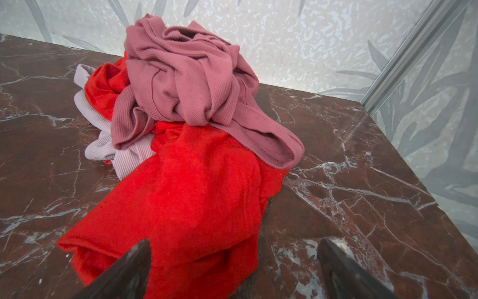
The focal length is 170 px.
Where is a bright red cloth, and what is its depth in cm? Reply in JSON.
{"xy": [191, 200], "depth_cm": 12.5}
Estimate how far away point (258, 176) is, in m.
0.16
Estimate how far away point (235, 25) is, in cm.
36.5
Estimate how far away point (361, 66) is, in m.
0.40
